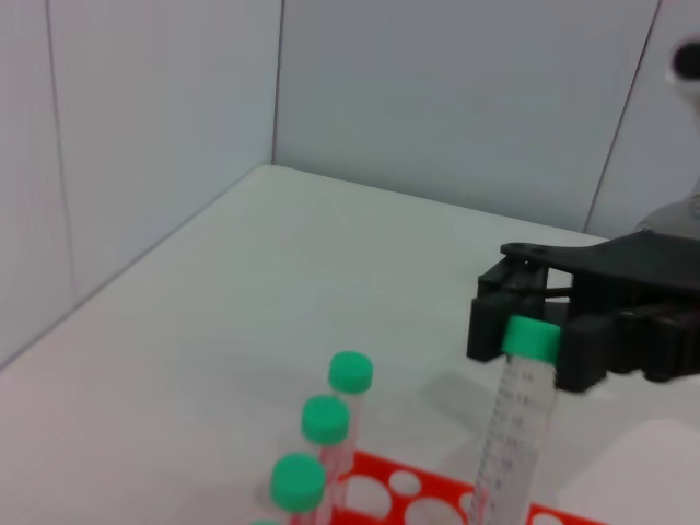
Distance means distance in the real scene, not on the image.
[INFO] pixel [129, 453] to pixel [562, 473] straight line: 11 inches
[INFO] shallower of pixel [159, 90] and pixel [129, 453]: pixel [129, 453]
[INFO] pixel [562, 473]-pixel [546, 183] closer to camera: pixel [562, 473]
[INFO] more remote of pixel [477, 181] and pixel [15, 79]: pixel [477, 181]
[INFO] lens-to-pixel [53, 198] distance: 18 inches
